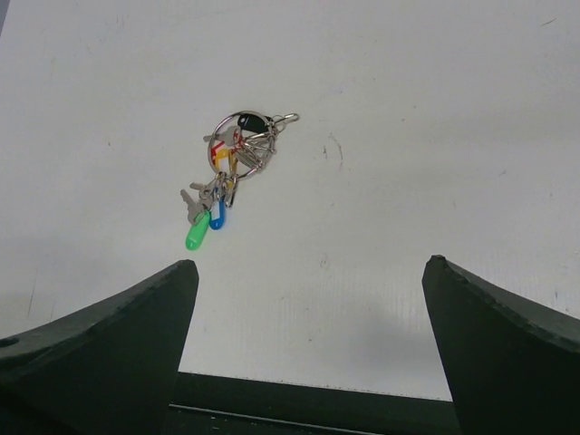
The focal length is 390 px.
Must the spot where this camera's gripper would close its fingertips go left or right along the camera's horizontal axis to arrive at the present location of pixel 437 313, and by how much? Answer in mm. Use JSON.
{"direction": "right", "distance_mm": 43}

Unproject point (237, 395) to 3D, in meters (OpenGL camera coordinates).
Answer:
(-0.051, -0.176, -0.386)

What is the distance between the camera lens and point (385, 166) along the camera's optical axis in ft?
1.260

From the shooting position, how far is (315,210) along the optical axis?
40.0 centimetres

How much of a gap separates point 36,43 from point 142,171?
1.200ft

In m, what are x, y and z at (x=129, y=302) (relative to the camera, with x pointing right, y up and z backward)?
(-0.040, -0.021, -0.101)

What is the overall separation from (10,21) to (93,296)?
1.835ft

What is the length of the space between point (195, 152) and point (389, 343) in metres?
0.309

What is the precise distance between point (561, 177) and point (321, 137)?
0.748 feet

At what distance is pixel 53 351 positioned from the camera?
70 mm

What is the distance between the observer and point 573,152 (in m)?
0.322

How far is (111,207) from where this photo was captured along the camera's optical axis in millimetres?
508

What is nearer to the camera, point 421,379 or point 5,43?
point 421,379

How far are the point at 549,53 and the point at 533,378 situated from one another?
385mm

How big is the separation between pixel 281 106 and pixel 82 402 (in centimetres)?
40.6

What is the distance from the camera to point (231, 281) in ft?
1.366

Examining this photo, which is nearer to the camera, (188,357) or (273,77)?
(188,357)

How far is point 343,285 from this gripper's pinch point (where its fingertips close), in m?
0.230

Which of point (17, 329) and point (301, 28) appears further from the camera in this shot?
point (17, 329)

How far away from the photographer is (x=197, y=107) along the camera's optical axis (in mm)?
496

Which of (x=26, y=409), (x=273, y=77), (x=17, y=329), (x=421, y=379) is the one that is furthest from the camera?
(x=17, y=329)

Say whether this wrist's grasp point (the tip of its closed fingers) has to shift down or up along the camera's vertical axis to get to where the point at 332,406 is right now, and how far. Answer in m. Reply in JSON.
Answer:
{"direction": "down", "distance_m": 0.152}

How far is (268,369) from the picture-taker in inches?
14.85

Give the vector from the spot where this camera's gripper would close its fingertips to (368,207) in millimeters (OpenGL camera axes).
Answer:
(70, 28, -231)

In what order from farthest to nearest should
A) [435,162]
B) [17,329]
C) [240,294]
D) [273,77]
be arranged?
[17,329], [273,77], [240,294], [435,162]

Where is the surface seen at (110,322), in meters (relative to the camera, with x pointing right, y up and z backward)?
(-0.040, -0.023, -0.088)

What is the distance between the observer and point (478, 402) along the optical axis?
0.099 m
